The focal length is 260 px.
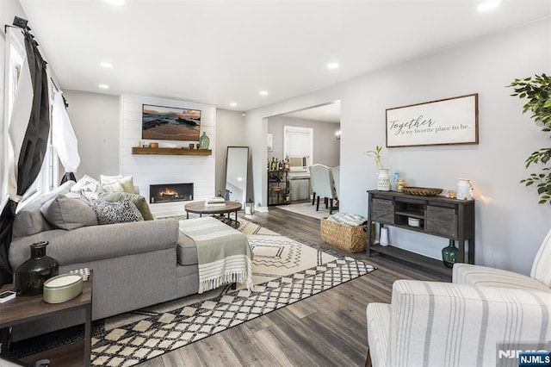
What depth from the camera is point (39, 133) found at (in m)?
2.02

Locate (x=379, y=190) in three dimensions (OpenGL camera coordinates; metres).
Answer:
(1.35, -0.10, -3.46)

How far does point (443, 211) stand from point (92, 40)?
168 inches

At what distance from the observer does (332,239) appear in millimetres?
3896

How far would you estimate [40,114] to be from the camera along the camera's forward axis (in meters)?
2.13

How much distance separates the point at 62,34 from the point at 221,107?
12.7 feet

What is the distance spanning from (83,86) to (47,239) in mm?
4328

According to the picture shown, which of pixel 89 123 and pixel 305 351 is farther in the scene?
pixel 89 123

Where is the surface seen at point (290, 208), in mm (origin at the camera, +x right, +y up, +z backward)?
(386, -651, -6793)

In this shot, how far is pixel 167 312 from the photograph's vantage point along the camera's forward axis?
216cm

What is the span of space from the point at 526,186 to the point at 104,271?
12.1ft

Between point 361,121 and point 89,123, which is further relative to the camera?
point 89,123

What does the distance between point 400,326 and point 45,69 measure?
327 centimetres

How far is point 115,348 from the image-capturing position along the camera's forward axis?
1729 millimetres

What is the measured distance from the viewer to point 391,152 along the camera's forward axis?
3.62m

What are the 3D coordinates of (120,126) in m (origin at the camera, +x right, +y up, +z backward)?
(-3.24, 1.19, -5.52)

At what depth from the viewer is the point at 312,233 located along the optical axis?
179 inches

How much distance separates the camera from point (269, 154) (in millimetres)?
7691

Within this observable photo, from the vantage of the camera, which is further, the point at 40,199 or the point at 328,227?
the point at 328,227

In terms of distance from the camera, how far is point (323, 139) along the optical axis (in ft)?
28.6

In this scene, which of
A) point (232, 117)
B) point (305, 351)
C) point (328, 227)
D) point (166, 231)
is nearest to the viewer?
point (305, 351)

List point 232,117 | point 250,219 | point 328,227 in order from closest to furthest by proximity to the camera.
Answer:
point 328,227, point 250,219, point 232,117

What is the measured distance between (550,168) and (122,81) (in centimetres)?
568
